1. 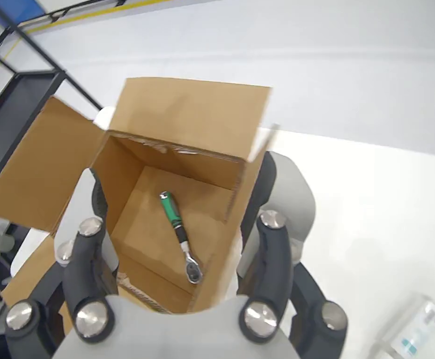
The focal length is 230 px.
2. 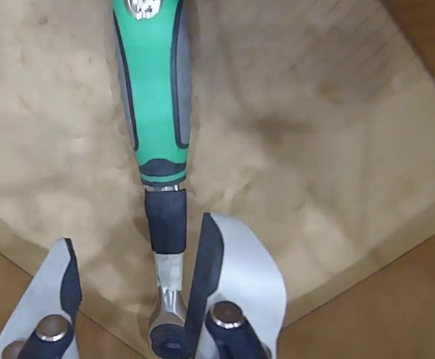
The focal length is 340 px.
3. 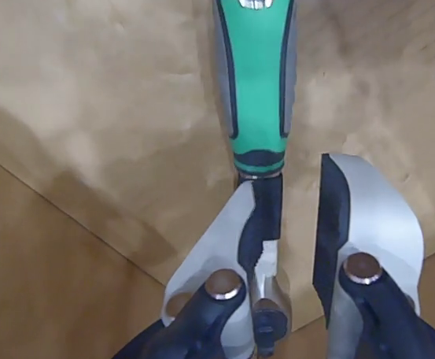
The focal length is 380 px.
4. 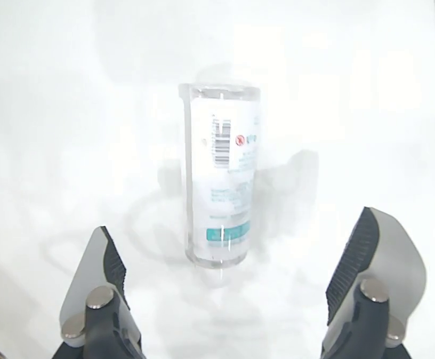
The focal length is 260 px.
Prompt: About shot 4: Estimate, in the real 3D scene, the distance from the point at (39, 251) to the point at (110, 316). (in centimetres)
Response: 17 centimetres

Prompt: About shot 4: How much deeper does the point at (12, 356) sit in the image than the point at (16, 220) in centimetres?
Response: 6 centimetres

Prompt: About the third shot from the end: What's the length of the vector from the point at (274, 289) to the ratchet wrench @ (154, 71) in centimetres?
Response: 9 centimetres

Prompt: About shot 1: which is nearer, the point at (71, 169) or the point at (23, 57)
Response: the point at (71, 169)

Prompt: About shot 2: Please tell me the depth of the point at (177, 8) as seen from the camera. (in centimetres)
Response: 14 centimetres

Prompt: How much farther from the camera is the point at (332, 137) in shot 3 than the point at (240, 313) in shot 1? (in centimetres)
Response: 11 centimetres

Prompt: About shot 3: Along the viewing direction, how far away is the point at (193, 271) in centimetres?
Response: 10 centimetres

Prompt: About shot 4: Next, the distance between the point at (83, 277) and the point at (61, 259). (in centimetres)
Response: 14 centimetres

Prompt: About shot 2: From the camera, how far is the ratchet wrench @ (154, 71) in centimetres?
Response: 14 centimetres

